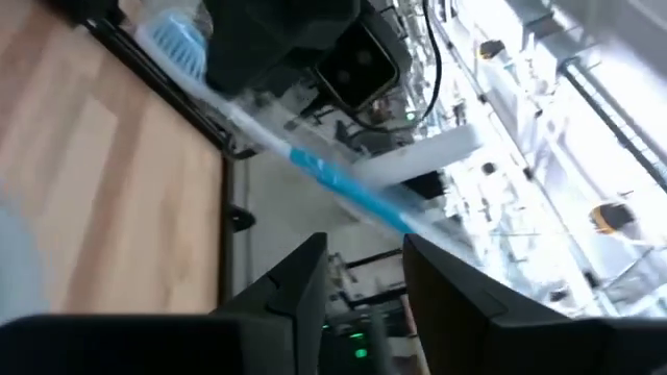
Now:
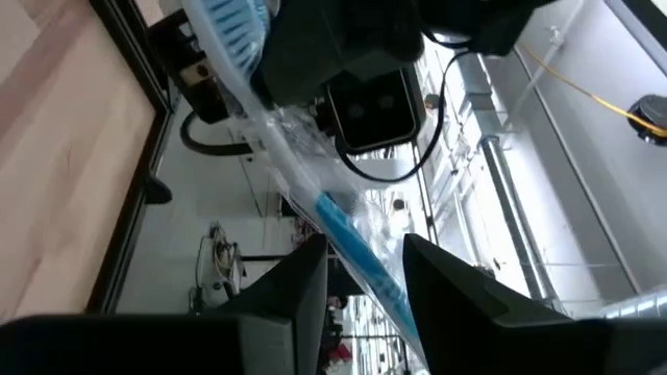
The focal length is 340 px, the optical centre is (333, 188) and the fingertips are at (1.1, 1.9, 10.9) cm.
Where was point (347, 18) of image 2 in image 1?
[280, 2]
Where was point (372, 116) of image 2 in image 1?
[357, 74]
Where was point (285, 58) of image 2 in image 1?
[230, 59]
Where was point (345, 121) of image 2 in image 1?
[339, 89]
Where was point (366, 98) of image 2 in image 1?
[345, 62]
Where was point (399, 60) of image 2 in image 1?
[339, 21]
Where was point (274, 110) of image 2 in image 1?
[233, 99]
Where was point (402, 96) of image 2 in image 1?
[374, 46]
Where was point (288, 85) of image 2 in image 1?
[239, 76]
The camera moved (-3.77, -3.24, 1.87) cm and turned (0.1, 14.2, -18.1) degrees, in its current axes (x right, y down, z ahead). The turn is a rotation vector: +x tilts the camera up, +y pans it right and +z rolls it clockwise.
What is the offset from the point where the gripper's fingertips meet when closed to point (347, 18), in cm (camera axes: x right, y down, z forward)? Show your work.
In image 1: (280, 2)
Lens distortion: small
Corrected for the turn = (280, 2) rotated by (-0.1, -14.2, 18.1) degrees = (256, -28)
Parallax in x = 256 - 347 = -91 px
Pixels from centre = 256 - 333 = -77 px
Depth = (focal length * move right - pixels from centre * move ahead) / parallax = (340 * (-3.77) - (-77) * 1.87) / (-91) = (-1281.8 - (-143.99)) / (-91) = -1137.81 / (-91) = 12.5 cm
Right of the camera = (x - centre x) * depth / focal length = (347 - 333) * 12.5 / 340 = 0.5 cm
Down from the camera = (y - centre y) * depth / focal length = (18 - 188) * 12.5 / 340 = -6.2 cm
Offset = (right, down, depth) - fingertips = (0.5, -6.2, 12.5) - (1.1, 1.9, 10.9) = (-0.6, -8.1, 1.6) cm
Between the fingers? no
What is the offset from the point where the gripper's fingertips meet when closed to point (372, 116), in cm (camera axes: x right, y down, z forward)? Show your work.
In image 1: (357, 74)
Lens distortion: small
Corrected for the turn = (357, 74) rotated by (-0.1, -14.2, 18.1) degrees = (308, 74)
Parallax in x = 308 - 372 = -64 px
Pixels from centre = 308 - 333 = -25 px
Depth = (focal length * move right - pixels from centre * move ahead) / parallax = (340 * (-3.77) - (-25) * 1.87) / (-64) = (-1281.8 - (-46.75)) / (-64) = -1235.05 / (-64) = 19.3 cm
Right of the camera = (x - centre x) * depth / focal length = (372 - 333) * 19.3 / 340 = 2.2 cm
Down from the camera = (y - centre y) * depth / focal length = (116 - 188) * 19.3 / 340 = -4.1 cm
Offset = (right, down, depth) - fingertips = (2.2, -4.1, 19.3) - (1.1, 1.9, 10.9) = (1.1, -6.0, 8.4) cm
Between the fingers? no
